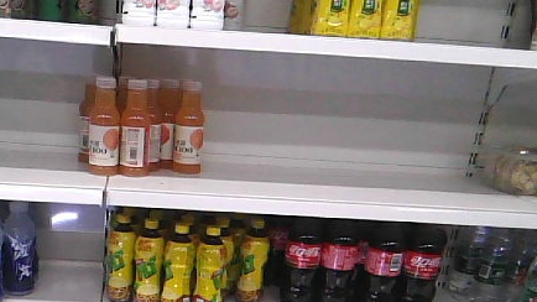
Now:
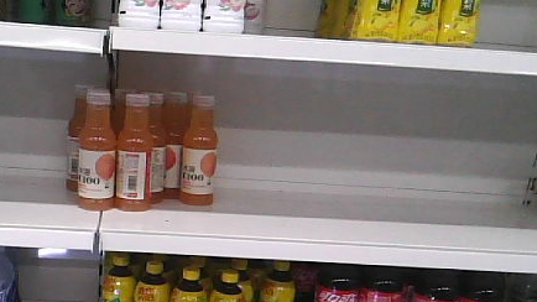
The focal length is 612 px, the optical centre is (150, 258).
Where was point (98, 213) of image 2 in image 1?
[105, 177]
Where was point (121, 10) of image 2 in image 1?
[124, 11]
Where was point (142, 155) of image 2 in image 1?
[142, 130]
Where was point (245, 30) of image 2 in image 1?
[225, 27]
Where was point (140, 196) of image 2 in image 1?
[140, 164]
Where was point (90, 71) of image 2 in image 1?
[99, 60]
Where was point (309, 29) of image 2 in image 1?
[282, 26]
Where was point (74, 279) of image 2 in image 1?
[84, 241]
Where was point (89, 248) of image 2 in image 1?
[98, 203]
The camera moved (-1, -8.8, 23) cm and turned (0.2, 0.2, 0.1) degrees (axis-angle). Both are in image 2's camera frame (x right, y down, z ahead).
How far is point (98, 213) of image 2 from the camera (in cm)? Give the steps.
In image 1: (105, 177)
Lens distortion: small
With the camera's turn undone = (105, 177) rotated by (-0.2, -0.2, -0.1) degrees = (103, 179)
Disparity in y = 179 - 213 = -34 px
Pixels from centre = 179 - 258 = -79 px
Depth = (focal length * move down - pixels from centre * move ahead) / disparity = (612 * (-8.8) - (-79) * 23) / (-34) = (-5385.6 - (-1817)) / (-34) = -3568.6 / (-34) = 105.0 cm
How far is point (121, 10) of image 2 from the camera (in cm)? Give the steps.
In image 1: (124, 11)
Lens distortion: small
With the camera's turn undone = (124, 11) rotated by (-0.2, -0.2, -0.1) degrees = (121, 13)
Disparity in y = 13 - 10 = 3 px, too small to triangulate
Depth ~ 92.3 cm
